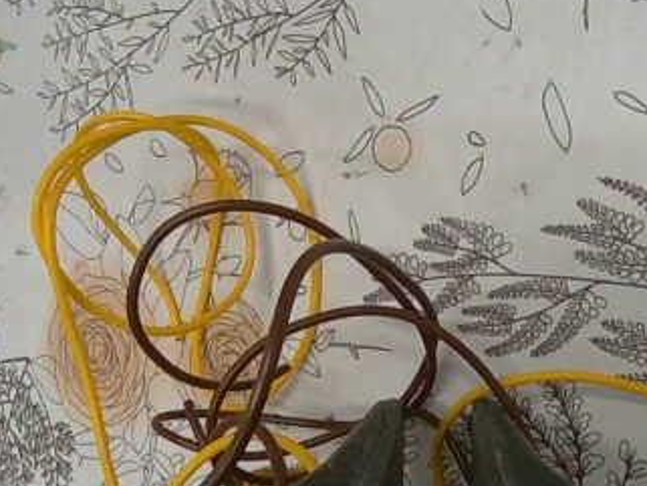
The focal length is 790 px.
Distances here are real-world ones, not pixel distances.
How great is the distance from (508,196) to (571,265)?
0.058ft

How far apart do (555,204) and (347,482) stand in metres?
0.069

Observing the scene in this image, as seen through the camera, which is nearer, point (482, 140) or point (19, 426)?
point (482, 140)

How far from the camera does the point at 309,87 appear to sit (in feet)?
0.569

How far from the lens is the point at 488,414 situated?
12.9cm

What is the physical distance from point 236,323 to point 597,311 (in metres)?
0.084

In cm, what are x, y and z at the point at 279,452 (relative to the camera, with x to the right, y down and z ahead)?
(-0.9, 4.3, 16.4)

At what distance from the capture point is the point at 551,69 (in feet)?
0.467

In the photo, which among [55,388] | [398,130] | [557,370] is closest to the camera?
[557,370]

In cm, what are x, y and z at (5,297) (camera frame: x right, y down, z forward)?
(-8.7, 1.6, 23.4)

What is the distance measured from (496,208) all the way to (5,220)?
14.7cm

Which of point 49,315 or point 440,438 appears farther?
point 49,315

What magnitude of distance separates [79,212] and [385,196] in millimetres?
92

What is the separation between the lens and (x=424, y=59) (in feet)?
0.517

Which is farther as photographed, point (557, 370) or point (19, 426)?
point (19, 426)

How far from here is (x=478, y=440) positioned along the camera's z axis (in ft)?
0.397

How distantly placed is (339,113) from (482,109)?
3.3 centimetres

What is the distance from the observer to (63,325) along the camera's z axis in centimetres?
22.0

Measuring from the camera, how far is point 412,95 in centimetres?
15.9

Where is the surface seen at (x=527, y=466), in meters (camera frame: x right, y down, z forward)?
(0.027, 0.030, 0.102)

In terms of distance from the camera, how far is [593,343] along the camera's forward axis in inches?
5.36

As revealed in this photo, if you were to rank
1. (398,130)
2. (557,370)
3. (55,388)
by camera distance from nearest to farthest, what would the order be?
(557,370)
(398,130)
(55,388)

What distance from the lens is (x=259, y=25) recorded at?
0.596ft
